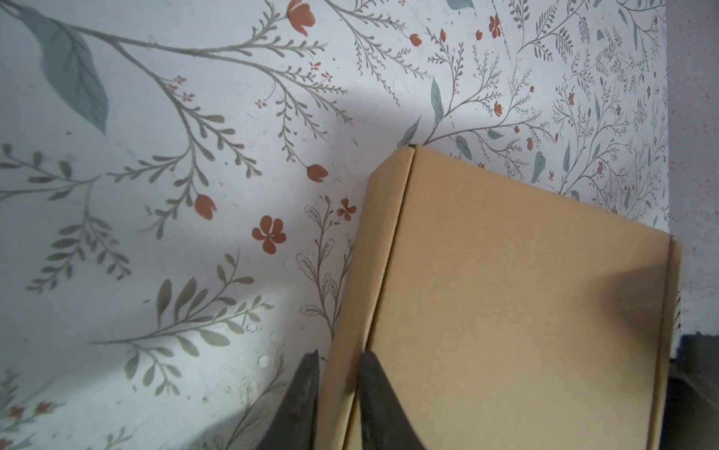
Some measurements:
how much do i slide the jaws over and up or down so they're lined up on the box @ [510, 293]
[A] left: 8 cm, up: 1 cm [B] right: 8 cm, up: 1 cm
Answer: B
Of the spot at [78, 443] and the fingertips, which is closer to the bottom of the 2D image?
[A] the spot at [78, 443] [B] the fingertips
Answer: A
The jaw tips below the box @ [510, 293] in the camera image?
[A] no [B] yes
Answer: B
